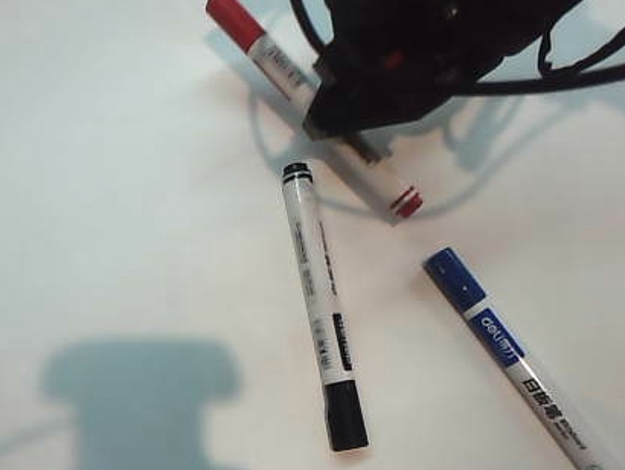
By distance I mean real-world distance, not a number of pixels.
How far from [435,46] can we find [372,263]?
0.12 metres

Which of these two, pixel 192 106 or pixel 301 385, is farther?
pixel 192 106

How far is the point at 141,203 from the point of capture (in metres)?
0.36

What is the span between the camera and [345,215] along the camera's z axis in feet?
1.20

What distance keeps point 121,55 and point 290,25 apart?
0.315 feet

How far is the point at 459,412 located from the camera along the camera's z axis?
337 millimetres

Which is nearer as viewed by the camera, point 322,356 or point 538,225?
point 322,356

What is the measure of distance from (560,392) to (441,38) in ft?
0.59

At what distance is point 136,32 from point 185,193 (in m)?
0.10

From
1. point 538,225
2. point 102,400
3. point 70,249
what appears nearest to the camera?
point 102,400

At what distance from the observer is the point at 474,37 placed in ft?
0.87

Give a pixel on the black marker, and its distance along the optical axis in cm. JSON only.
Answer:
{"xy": [319, 302], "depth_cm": 34.3}

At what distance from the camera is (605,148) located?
388 millimetres

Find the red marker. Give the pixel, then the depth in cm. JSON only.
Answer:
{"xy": [252, 45], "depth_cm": 34.4}

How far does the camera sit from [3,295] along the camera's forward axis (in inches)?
13.27

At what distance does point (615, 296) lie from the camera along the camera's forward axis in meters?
0.36

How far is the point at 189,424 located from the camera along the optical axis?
0.33 metres

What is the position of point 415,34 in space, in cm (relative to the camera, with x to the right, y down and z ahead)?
(3.9, -7.6, 26.8)

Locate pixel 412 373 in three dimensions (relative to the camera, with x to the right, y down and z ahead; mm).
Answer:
(49, 68, 342)
